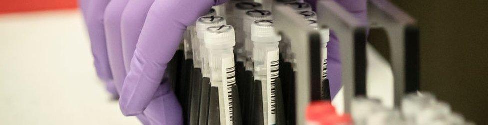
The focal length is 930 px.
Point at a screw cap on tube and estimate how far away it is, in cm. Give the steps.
Location: (220, 37)
Edges: (205, 39), (235, 35)
Span in the image = √((235 − 205)² + (39 − 35)²) = 30 px
Actual span ≈ 1.3 cm
Distance from the camera = focal length × actual span / span in the image = 930 × 1.3 / 30 = 40.3 cm
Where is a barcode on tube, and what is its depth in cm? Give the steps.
Location: (229, 89)
Edges: (230, 67), (230, 121)
Span in the image = 121 − 67 = 54 px
Actual span ≈ 2.3 cm
Distance from the camera = focal length × actual span / span in the image = 930 × 2.3 / 54 = 39.6 cm
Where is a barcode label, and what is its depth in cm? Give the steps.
Location: (324, 64)
Edges: (323, 80), (324, 47)
Span in the image = √((324 − 323)² + (80 − 47)²) = 33 px
Actual span ≈ 1.5 cm
Distance from the camera = focal length × actual span / span in the image = 930 × 1.5 / 33 = 42.3 cm
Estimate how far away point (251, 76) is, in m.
0.410
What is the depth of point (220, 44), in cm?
39.4
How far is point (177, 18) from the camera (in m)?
0.406
